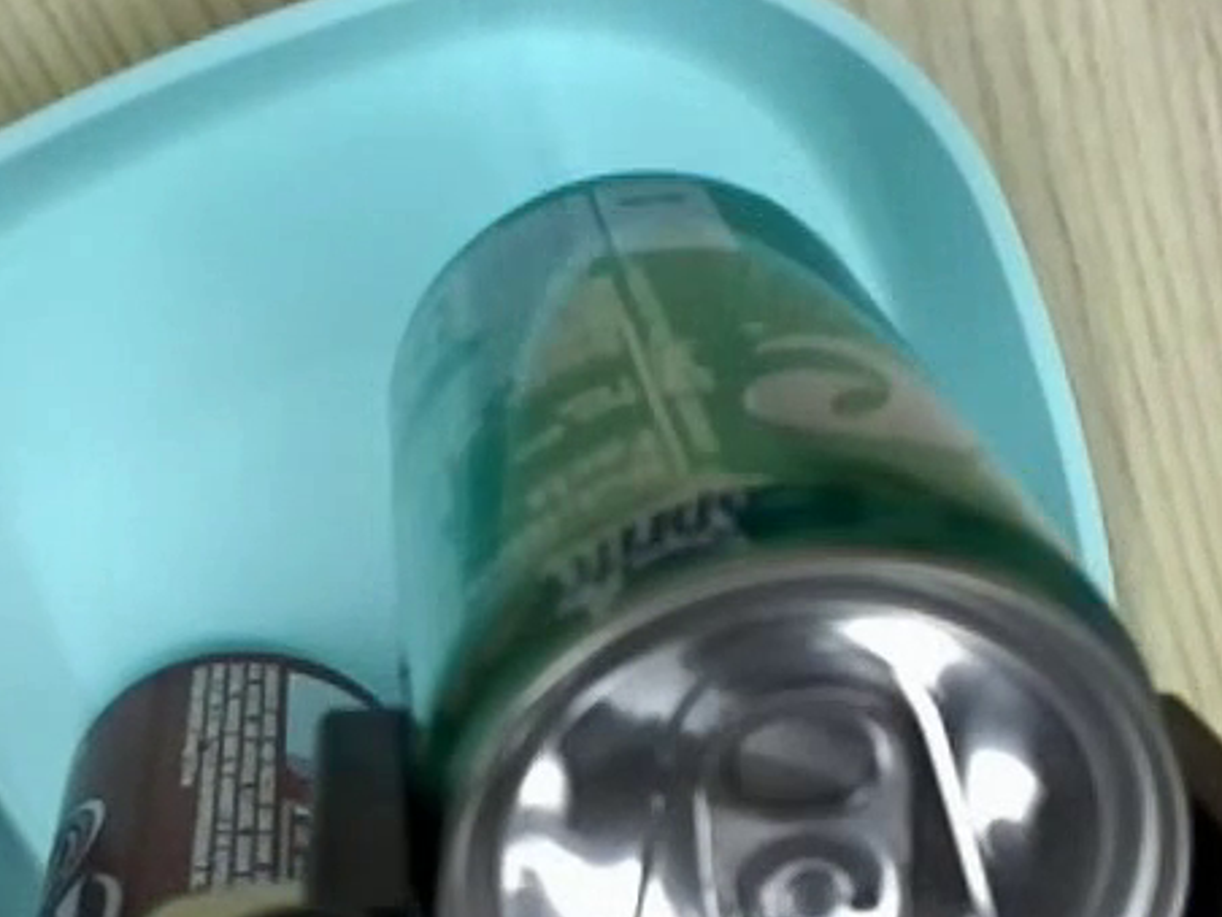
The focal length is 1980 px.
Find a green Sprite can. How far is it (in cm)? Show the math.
Pixel: (798, 764)
Edge pixels: (418, 712), (1122, 633)
Apparent span = sqrt((1122 - 418)**2 + (712 - 633)**2) = 708 px
True span ~ 5.1 cm
Depth = focal length * true span / apparent span = 1980 * 5.1 / 708 = 14.3 cm
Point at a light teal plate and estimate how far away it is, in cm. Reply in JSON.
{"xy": [55, 412], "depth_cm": 28.5}
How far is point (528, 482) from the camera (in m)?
0.17
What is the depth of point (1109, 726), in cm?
14.2
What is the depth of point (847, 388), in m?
0.16
